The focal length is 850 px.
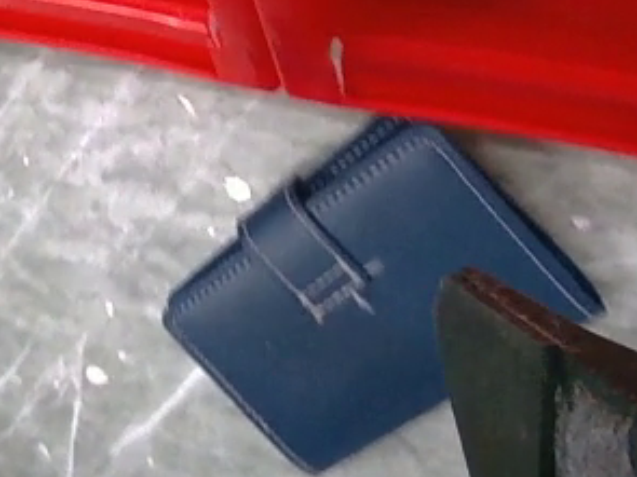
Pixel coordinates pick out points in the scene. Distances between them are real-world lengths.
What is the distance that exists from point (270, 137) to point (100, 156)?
0.059 meters

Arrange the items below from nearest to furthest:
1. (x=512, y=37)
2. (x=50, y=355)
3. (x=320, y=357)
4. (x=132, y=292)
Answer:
1. (x=512, y=37)
2. (x=320, y=357)
3. (x=132, y=292)
4. (x=50, y=355)

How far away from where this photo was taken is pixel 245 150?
0.834 feet

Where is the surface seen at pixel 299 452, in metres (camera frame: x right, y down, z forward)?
(-0.007, 0.065, 0.266)

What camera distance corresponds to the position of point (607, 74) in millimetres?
179

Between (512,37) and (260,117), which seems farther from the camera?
(260,117)

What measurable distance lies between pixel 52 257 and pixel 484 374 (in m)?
0.197

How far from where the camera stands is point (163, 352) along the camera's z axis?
0.290 meters

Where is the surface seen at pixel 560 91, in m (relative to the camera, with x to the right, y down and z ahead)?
(0.051, -0.031, 0.184)

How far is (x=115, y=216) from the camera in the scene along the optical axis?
0.903 ft

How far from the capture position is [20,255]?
29.2cm

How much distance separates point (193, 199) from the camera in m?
0.265

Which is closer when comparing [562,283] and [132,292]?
[562,283]

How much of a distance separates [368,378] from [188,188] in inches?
3.11

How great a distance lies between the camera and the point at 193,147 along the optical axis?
258 mm

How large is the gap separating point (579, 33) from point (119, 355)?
0.604 ft

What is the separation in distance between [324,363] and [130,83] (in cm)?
10.3

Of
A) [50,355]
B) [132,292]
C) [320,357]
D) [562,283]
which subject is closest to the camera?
[562,283]

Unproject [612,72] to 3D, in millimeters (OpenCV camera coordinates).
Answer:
(59, -34, 179)

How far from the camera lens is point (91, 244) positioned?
28.2 centimetres

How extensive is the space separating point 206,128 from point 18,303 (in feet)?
0.342

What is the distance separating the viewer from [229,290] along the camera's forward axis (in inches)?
9.67
